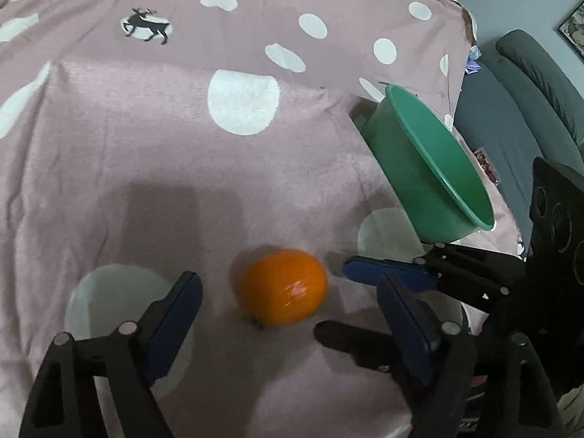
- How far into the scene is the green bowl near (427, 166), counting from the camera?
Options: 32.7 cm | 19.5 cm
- 19.5 cm
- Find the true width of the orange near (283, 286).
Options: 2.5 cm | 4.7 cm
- 4.7 cm
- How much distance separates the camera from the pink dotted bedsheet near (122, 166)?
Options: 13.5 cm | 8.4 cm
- 13.5 cm
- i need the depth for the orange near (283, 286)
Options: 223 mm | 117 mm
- 117 mm
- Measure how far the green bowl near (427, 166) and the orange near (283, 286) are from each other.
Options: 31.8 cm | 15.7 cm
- 15.7 cm
